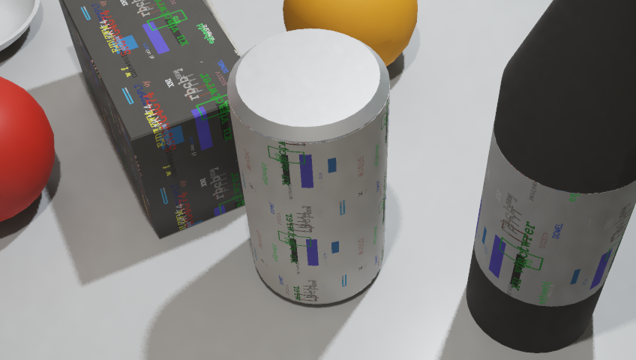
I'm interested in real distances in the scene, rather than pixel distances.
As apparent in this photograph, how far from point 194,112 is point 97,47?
0.07m

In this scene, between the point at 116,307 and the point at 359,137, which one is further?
the point at 116,307

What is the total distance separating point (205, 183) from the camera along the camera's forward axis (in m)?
0.43

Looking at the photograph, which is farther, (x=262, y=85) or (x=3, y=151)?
(x=3, y=151)

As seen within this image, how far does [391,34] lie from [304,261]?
15.8 cm

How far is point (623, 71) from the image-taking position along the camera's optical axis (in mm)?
276

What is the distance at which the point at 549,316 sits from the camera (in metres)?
0.37

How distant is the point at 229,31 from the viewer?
554 millimetres

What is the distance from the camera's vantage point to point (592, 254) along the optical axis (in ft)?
1.11

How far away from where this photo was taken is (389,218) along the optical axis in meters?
0.45

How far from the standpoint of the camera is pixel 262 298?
16.53 inches

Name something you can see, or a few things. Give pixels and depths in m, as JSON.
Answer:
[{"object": "can", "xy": [313, 160], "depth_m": 0.333}]

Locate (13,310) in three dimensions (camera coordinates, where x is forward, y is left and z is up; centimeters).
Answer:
(42.1, 15.0, -6.4)

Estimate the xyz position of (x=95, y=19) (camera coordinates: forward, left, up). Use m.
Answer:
(0.446, 0.116, 0.083)

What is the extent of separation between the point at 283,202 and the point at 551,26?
13.2 centimetres

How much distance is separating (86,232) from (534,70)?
260 mm

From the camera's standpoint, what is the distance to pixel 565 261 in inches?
13.35

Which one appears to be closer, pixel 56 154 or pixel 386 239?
pixel 386 239
